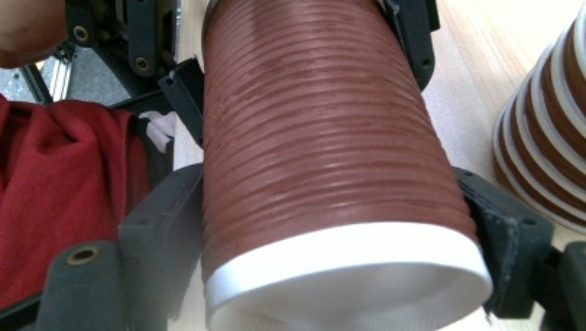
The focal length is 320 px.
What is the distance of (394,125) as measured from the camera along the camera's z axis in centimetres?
6.8

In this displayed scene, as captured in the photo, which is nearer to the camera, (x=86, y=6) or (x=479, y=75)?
(x=86, y=6)

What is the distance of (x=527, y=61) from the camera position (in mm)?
181

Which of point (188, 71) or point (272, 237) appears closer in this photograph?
point (272, 237)

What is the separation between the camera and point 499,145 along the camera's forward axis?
0.158 m

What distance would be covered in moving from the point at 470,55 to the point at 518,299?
0.166m

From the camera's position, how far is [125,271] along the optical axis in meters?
0.061

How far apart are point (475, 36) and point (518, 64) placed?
0.100ft

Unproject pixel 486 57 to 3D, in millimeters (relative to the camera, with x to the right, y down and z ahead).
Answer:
(116, -65, 187)

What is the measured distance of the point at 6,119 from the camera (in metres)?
0.239

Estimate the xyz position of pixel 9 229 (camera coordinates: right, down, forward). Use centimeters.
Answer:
(-16.4, 3.7, 18.0)

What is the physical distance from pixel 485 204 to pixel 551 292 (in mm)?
20

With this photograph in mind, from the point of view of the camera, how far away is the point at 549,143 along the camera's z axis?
0.401 ft

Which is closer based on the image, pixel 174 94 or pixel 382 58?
pixel 382 58

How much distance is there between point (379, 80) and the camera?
0.073 meters

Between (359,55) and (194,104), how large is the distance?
0.070 metres

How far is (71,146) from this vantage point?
0.750 ft
